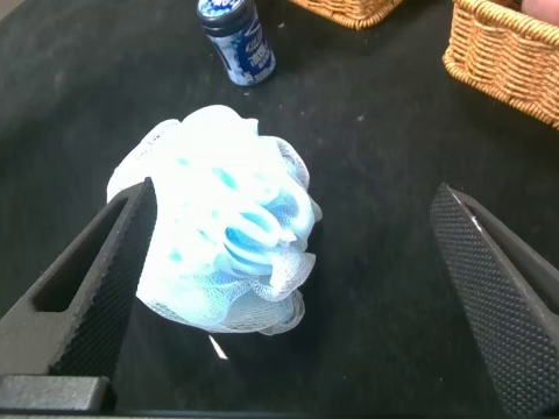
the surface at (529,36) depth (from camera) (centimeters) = 22.9
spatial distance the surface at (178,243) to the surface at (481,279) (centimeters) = 14.4
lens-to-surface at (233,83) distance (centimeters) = 38.1
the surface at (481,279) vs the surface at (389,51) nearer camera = surface at (481,279)
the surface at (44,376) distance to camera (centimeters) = 6.3
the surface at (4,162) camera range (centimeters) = 44.1
